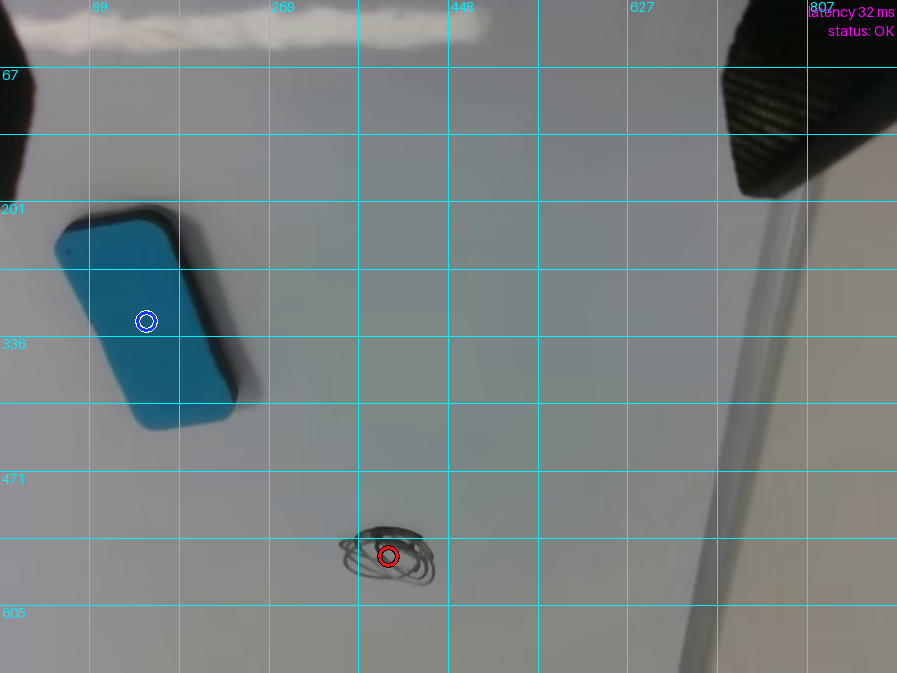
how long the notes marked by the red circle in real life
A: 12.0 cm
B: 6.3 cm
B
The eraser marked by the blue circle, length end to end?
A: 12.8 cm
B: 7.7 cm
A
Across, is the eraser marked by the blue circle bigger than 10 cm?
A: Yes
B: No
B
